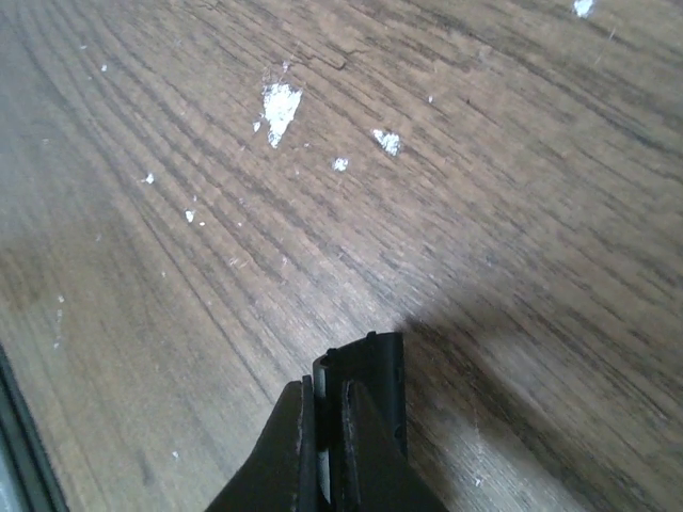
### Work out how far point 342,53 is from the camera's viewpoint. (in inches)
roughly 4.9 in

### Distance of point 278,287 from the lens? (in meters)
roughly 0.141 m

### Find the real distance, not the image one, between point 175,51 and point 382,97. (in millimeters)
roughly 103 mm

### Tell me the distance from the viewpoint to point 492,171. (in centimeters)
roughly 10.0 cm

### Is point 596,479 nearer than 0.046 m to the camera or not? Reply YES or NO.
NO

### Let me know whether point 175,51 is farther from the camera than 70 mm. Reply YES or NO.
YES

